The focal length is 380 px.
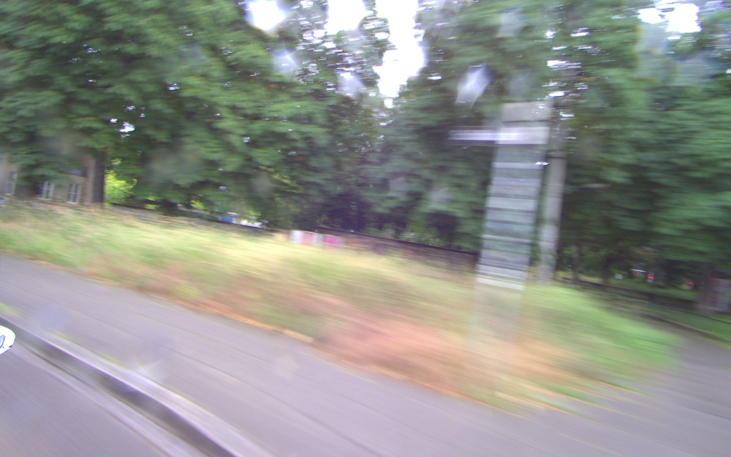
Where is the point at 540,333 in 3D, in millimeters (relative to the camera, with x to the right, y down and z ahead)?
(2712, 1419, 5888)

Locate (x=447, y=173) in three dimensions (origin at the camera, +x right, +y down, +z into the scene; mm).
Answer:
(2565, -2017, 11984)

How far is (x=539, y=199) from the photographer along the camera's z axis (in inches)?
496

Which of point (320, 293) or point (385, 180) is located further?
point (385, 180)

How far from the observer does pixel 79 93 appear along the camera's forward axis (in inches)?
414

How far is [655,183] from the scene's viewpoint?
46.5 ft

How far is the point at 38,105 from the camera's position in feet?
33.0

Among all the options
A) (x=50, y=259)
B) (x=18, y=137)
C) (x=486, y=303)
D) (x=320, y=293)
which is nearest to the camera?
(x=320, y=293)

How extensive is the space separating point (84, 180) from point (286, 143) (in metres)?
38.0

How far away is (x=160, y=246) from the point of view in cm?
663

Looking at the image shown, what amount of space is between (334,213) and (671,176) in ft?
68.5

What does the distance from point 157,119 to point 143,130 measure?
99.2 inches

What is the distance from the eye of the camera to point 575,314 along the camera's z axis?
646 centimetres

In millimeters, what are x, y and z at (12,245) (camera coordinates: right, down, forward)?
(-8518, 165, 9016)

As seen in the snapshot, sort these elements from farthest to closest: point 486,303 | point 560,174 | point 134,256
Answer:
point 560,174 → point 134,256 → point 486,303

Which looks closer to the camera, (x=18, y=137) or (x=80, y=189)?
(x=18, y=137)

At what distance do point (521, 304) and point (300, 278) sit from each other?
3.46m

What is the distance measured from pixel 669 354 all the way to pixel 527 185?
22.4 ft

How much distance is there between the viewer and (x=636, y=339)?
6198 mm

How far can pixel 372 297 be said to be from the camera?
215 inches

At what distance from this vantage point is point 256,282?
584 cm

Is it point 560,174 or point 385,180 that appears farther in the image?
point 560,174

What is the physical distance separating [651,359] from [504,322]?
2.52 m
